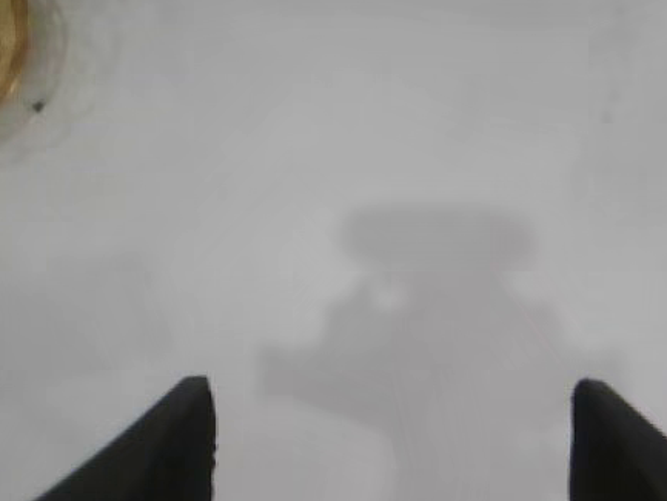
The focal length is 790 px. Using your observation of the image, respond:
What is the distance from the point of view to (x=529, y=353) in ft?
1.233

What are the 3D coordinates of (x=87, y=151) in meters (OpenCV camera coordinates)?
(-0.121, -0.049, 0.403)

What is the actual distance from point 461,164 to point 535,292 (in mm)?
72

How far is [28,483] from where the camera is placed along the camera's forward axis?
0.398 m

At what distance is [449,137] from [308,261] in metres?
0.092

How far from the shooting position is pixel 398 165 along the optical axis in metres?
0.387

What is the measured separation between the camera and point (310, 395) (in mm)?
386

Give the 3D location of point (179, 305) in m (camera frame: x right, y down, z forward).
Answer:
(-0.075, 0.027, 0.395)

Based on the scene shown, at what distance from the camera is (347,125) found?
390 mm

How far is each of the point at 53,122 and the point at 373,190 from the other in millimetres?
163

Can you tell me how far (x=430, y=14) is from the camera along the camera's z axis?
0.389m

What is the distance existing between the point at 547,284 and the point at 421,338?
0.219 feet

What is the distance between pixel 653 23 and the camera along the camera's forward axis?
1.237 ft

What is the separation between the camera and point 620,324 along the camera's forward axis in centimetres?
37.2

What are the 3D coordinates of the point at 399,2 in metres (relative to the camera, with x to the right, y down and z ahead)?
(0.033, -0.124, 0.391)

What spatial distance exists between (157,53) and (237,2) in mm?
47

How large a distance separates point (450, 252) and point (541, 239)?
0.045 meters

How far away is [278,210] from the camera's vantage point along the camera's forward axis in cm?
39.2
